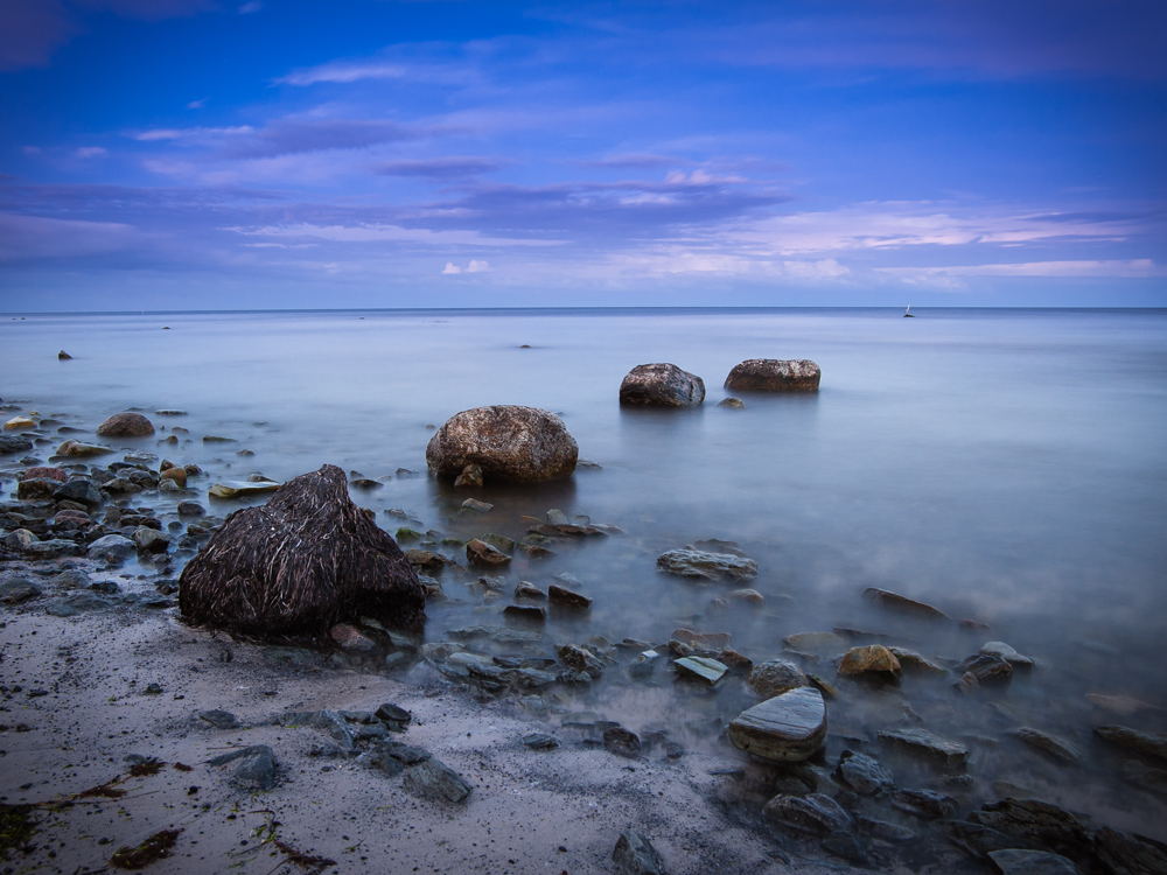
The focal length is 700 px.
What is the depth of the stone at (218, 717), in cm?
320.3
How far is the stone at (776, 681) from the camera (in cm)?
379.1
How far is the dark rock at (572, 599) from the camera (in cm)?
478.1
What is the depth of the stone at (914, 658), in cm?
405.1
